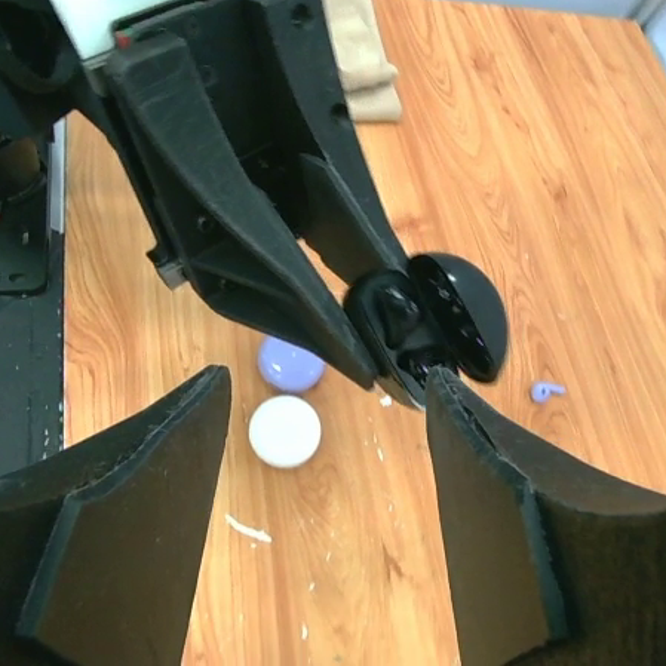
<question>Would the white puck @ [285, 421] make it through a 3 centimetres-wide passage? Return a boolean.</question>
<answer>False</answer>
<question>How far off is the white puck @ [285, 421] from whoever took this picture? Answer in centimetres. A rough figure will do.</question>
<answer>40</answer>
